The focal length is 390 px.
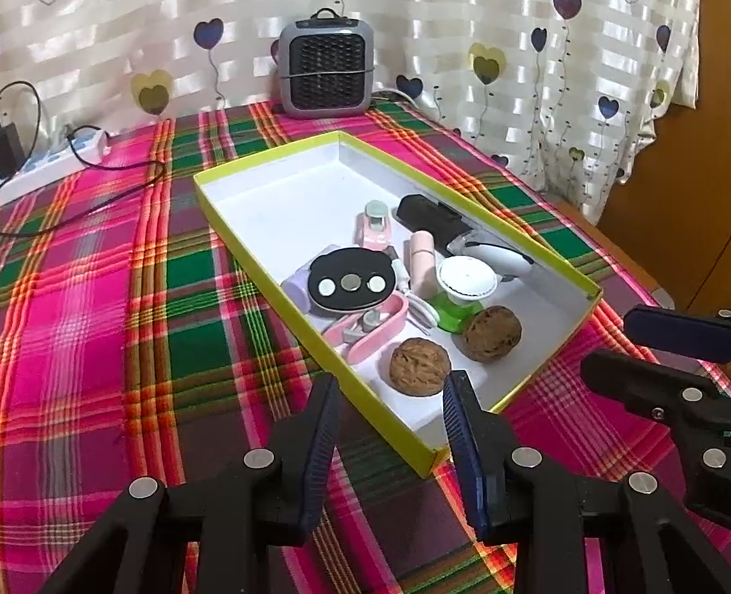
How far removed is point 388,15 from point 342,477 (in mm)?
596

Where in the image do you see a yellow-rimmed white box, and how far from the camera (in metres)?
[518,233], 0.245 metres

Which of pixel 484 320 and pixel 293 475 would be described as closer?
pixel 293 475

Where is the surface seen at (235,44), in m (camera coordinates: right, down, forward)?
(-0.190, -0.353, 0.450)

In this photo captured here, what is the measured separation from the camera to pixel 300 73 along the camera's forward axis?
0.424 m

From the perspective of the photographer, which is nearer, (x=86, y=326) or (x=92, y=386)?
(x=92, y=386)

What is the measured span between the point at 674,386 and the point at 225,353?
214mm

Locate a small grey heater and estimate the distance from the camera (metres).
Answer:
[326, 67], 0.424 metres

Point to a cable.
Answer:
[39,114]

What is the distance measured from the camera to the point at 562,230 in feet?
1.008

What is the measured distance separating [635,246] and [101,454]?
43.06 inches

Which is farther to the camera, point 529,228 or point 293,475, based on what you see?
point 529,228

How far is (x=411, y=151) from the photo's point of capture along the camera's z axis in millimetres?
406

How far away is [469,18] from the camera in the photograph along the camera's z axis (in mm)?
504

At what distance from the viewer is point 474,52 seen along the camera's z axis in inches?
21.86

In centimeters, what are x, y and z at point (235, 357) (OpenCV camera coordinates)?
(-7.3, 3.4, 21.1)

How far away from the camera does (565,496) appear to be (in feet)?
0.203

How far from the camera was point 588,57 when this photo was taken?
0.587 meters

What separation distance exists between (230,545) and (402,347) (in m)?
0.143

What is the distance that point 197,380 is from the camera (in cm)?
19.9
